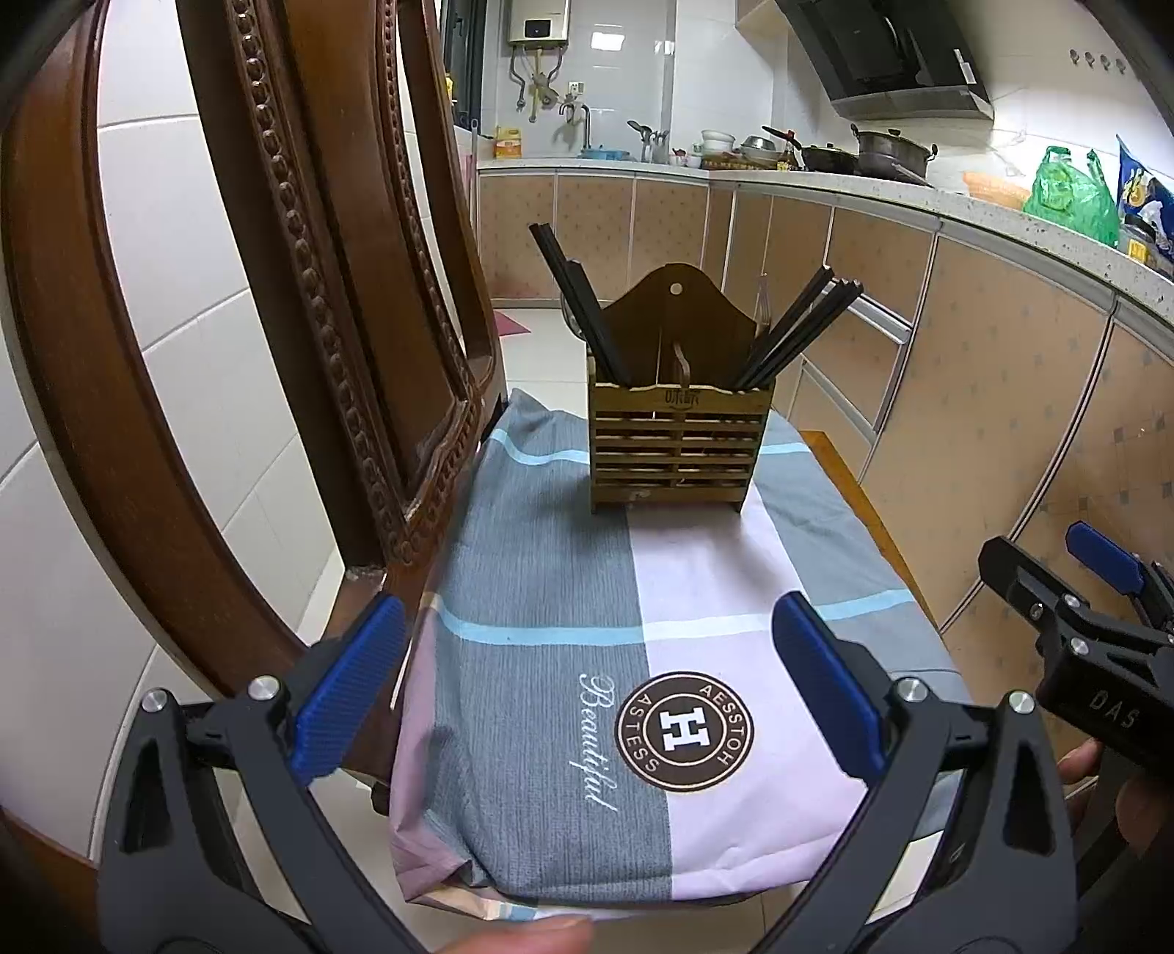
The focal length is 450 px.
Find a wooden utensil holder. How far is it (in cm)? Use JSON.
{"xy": [682, 442], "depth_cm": 34.2}
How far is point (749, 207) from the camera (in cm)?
139.2
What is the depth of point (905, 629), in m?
0.271
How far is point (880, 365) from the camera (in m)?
0.768
